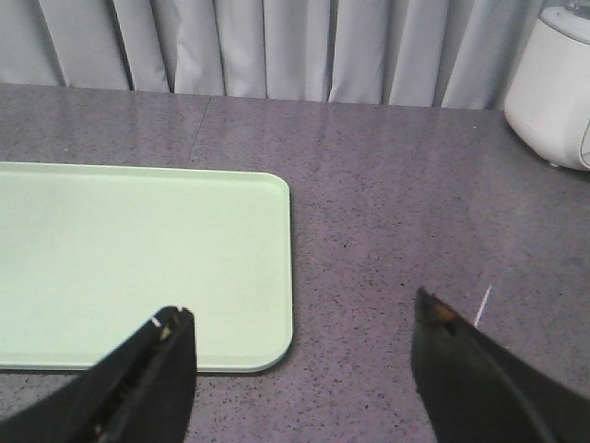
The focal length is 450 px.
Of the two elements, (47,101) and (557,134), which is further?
(47,101)

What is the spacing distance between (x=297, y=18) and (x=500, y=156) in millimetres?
350

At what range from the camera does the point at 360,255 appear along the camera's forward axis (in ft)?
1.483

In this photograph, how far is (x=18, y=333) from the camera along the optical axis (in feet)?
1.156

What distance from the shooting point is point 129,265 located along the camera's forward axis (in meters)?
0.417

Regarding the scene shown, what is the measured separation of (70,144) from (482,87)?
61.9 cm

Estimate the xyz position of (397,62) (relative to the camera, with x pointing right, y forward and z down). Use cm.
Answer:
(16.4, 70.6, -22.9)

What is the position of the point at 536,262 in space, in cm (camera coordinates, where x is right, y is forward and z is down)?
(24.5, 45.9, 5.2)

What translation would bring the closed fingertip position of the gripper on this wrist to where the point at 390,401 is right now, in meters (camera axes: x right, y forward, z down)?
(0.068, 0.213, 0.105)

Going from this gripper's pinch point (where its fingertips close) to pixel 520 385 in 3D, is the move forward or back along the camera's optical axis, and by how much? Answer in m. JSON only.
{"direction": "back", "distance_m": 0.043}

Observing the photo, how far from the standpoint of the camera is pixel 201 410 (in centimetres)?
31.5

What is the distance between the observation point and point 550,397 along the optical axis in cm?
7.0

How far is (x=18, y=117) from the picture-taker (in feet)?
2.092

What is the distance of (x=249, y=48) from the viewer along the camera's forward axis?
0.700 metres

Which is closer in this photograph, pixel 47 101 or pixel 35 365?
pixel 35 365

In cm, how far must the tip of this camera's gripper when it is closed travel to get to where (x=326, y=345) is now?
26.0

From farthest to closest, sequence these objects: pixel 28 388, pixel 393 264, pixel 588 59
pixel 588 59 → pixel 393 264 → pixel 28 388

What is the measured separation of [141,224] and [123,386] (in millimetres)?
406

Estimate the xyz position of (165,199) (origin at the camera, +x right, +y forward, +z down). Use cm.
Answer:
(-13.9, 50.1, -1.2)

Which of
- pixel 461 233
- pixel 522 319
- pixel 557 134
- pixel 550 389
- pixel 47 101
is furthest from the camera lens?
pixel 47 101

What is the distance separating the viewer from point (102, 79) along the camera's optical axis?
0.729 meters

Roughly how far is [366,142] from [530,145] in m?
0.220

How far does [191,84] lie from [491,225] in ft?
1.638

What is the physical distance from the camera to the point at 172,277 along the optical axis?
0.409m

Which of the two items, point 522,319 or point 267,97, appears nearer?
point 522,319

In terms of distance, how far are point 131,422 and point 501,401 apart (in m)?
0.061

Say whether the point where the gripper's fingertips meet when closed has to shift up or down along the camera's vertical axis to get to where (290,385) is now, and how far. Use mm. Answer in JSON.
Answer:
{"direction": "down", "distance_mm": 96}
